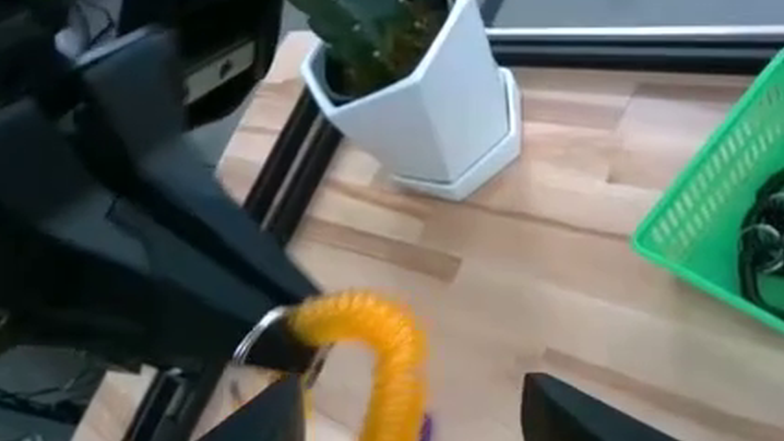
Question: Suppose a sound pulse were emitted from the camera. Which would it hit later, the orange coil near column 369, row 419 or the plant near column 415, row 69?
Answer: the plant

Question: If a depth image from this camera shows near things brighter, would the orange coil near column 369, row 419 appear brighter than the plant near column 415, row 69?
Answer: yes

